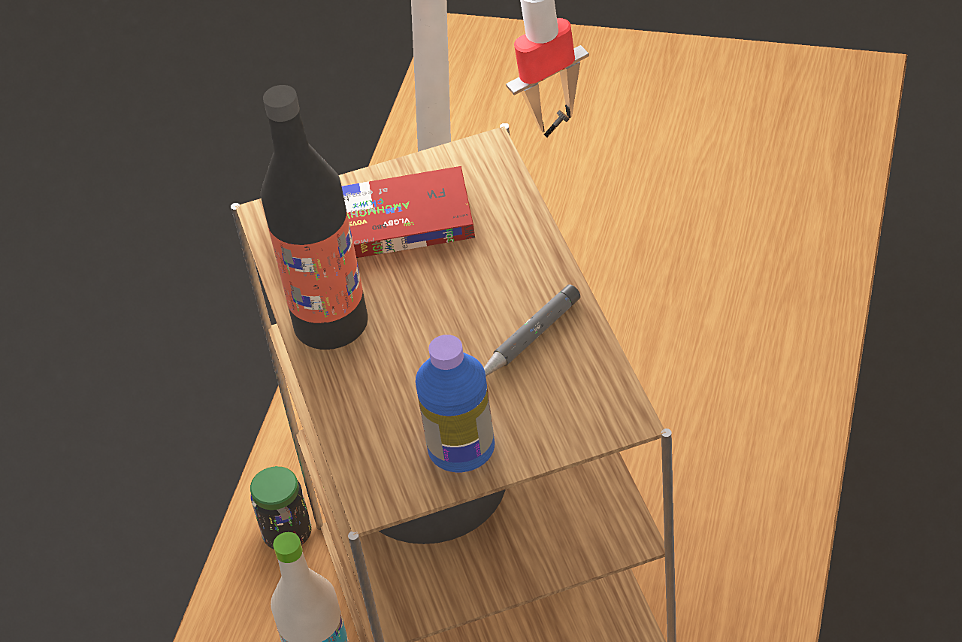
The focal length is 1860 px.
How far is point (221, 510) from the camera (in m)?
3.466
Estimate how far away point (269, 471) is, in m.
2.375
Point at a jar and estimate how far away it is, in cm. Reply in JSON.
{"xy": [279, 504], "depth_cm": 234.4}
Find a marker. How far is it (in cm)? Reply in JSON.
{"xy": [533, 328], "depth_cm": 182.2}
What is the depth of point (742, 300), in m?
2.637
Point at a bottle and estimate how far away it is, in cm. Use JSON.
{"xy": [304, 598], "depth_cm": 210.2}
